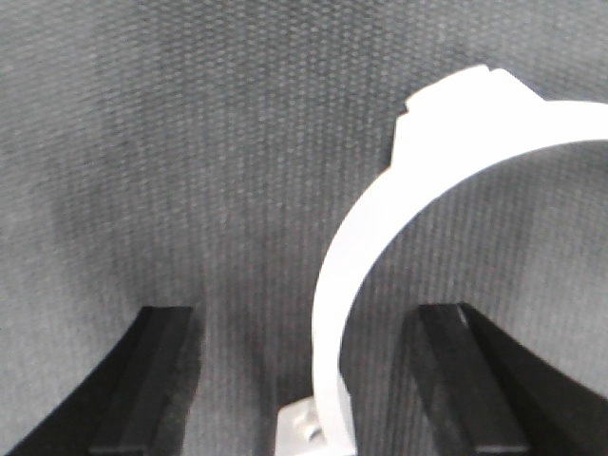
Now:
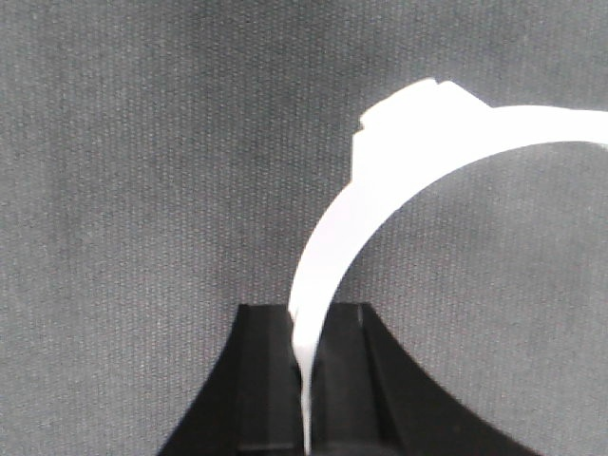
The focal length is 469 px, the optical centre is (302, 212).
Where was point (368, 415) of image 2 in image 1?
on the gripper
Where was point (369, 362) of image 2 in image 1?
on the gripper
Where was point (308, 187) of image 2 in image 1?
[350, 142]
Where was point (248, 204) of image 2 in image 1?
[255, 170]
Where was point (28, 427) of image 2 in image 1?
out of view
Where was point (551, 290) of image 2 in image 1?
out of view
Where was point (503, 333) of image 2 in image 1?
out of view
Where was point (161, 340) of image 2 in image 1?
hidden
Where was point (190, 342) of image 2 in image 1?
hidden
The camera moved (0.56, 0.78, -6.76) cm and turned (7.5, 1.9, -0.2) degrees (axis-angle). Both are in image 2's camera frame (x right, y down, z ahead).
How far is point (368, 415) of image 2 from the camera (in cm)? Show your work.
In image 1: it moves with the camera, so can't triangulate
Estimated depth ≈ 8.1 cm
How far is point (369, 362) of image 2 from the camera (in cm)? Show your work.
In image 1: it moves with the camera, so can't triangulate
Estimated depth ≈ 9.2 cm
